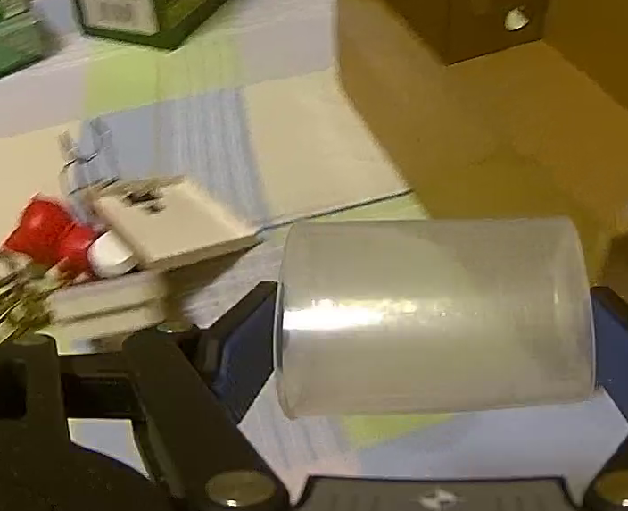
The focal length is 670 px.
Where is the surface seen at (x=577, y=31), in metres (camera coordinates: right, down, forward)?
(0.228, -0.193, 0.527)

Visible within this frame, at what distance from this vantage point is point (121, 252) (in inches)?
15.82

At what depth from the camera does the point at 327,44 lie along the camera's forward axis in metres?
0.604

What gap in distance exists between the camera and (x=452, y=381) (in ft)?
0.438

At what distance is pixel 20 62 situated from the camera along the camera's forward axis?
605mm

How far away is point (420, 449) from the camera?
1.082 ft

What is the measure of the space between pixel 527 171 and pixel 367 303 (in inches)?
6.91

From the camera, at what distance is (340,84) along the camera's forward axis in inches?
21.68

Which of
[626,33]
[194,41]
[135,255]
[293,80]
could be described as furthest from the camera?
[194,41]

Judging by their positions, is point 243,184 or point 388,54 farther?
point 243,184

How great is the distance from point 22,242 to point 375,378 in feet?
1.121

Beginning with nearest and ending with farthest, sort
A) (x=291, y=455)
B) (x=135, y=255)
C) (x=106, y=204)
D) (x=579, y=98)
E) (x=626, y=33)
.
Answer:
(x=291, y=455), (x=135, y=255), (x=106, y=204), (x=626, y=33), (x=579, y=98)

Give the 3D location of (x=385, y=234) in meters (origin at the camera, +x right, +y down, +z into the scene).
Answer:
(0.016, -0.005, 0.151)

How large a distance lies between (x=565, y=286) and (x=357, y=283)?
44 millimetres

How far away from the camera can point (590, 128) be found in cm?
49.2

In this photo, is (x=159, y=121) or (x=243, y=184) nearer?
(x=243, y=184)

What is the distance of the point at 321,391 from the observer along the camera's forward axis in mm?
139

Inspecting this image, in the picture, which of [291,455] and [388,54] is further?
[388,54]

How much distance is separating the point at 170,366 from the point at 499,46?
1.800 feet

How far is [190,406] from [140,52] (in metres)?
0.597

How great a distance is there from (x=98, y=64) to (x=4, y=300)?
0.965 ft

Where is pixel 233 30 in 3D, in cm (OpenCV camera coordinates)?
(-8.5, -21.8, 63.4)

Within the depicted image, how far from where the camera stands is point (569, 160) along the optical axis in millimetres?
468
